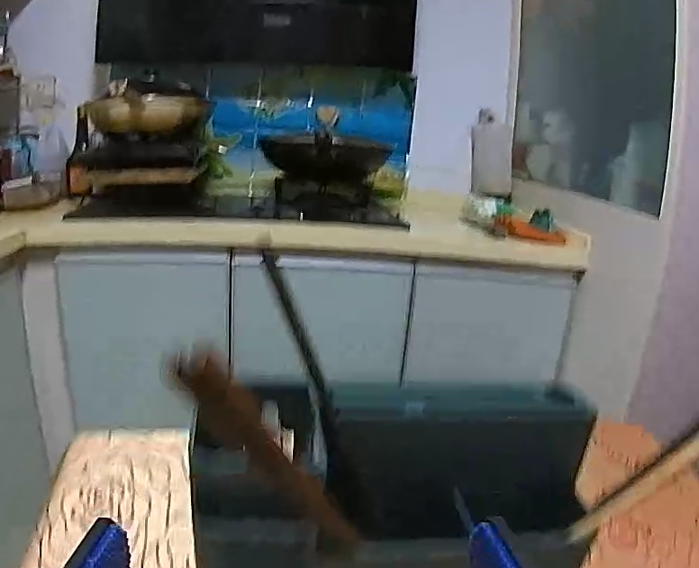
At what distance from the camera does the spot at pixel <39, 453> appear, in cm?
107.8 cm
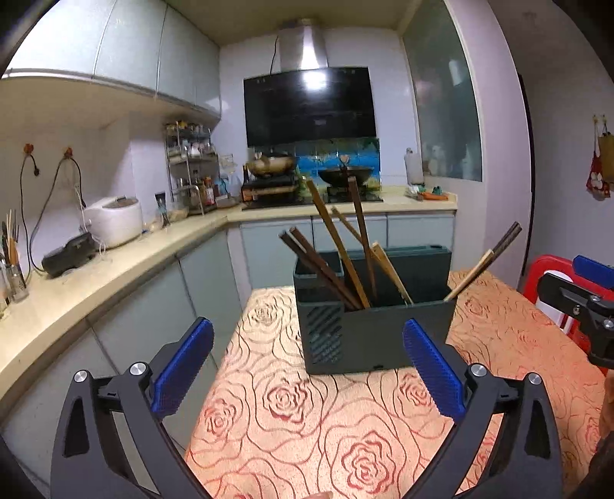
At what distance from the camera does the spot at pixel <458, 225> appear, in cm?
102.1 cm
